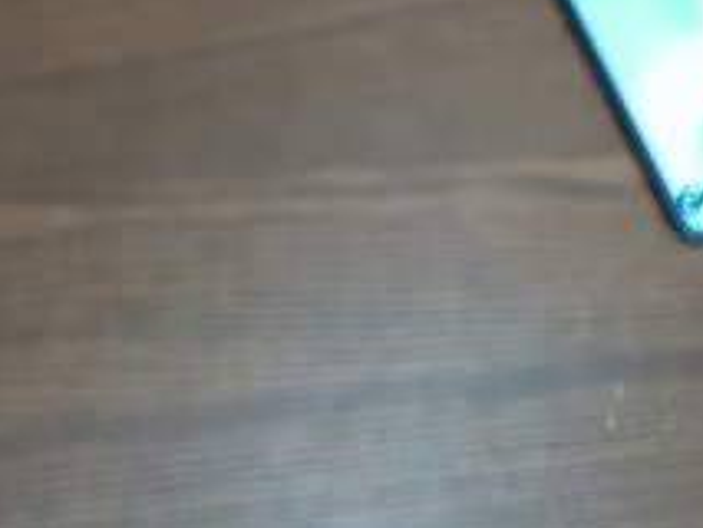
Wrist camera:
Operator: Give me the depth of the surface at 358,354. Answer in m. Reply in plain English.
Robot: Looks like 0.342 m.
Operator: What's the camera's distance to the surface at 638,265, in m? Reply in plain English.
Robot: Maybe 0.363 m.
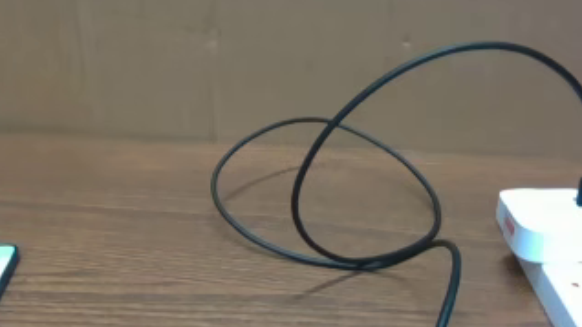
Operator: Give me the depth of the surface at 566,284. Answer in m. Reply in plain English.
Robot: Looks like 0.381 m.
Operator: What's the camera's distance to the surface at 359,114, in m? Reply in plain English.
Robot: Maybe 0.616 m.
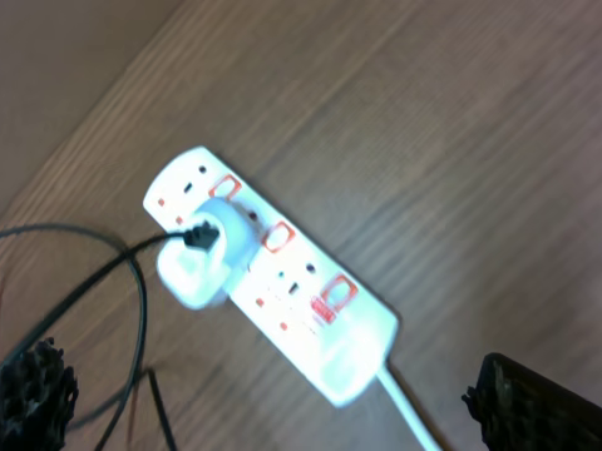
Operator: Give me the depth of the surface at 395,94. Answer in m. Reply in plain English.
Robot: Looks like 0.288 m.
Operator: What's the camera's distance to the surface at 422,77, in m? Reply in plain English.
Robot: Maybe 0.284 m.
